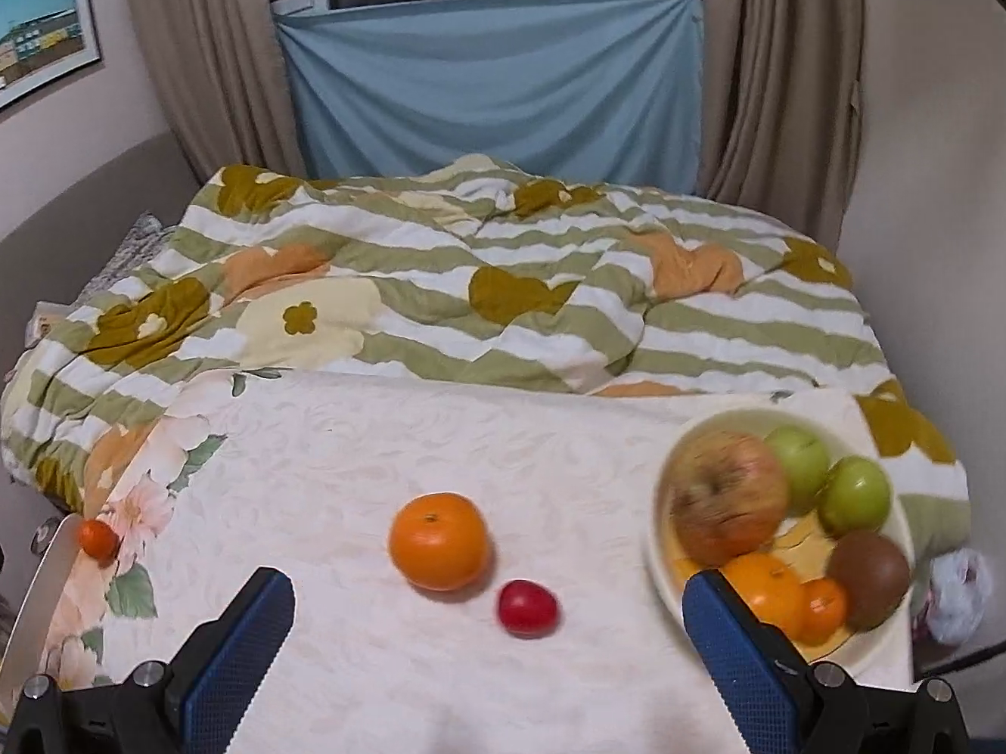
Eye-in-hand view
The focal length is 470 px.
Which side of the red cherry tomato at <526, 608>, left or right in the image, would need padding to protect it from a sideways knock against the reddish apple?

right

If a person looks straight into the lens, is the large orange at <439, 541> on their left side relative to the reddish apple?

no

Were this image turned on its side clockwise, would the large orange at <439, 541> be shown below or above the kiwi?

above

Suppose the robot picks up the red cherry tomato at <526, 608>, then the kiwi. Which way does its hand move between the picks, left or right?

right

